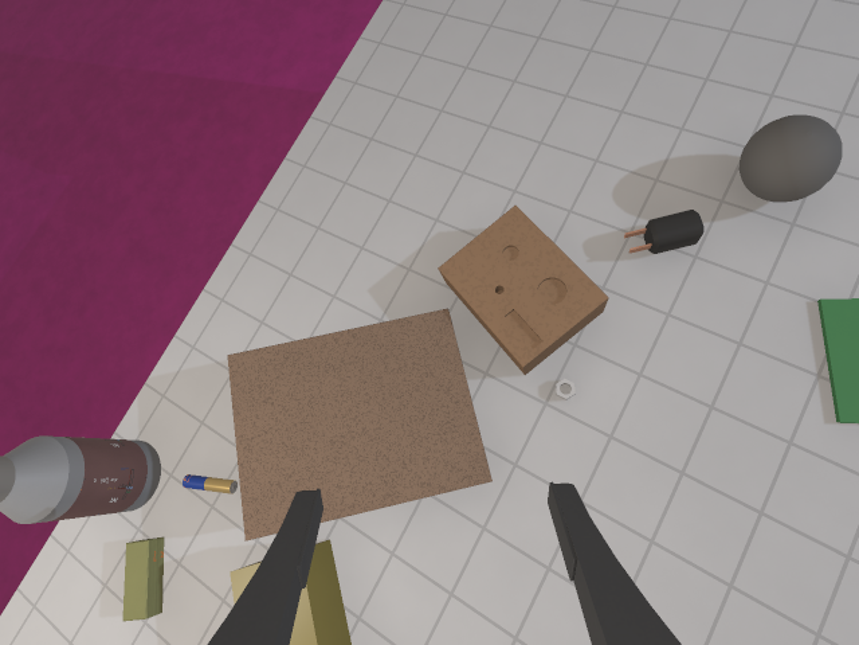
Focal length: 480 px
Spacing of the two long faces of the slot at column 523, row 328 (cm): 0.8cm
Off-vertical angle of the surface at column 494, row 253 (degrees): 89°
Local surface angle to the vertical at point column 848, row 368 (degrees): 90°
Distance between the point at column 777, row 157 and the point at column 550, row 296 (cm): 16.7cm
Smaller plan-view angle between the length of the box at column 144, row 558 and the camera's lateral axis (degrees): 82°
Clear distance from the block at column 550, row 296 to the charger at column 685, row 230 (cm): 4.1cm
